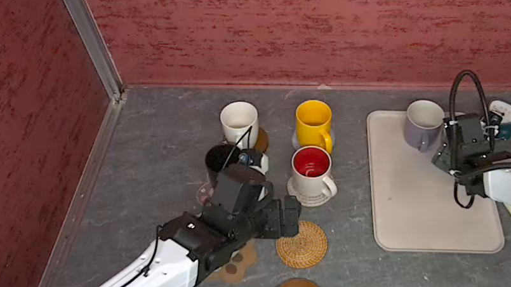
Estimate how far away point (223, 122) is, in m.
1.03
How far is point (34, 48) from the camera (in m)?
0.93
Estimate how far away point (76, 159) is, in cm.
109.9
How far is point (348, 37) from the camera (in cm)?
113.1
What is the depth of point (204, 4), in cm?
107.1
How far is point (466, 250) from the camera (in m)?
0.95
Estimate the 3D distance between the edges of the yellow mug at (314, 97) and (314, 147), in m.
0.12
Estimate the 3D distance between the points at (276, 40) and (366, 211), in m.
0.48
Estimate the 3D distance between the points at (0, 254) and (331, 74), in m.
0.83
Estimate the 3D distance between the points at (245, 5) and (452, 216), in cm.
66.5
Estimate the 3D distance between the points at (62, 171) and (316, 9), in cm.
68.7
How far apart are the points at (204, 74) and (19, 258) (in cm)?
60.2
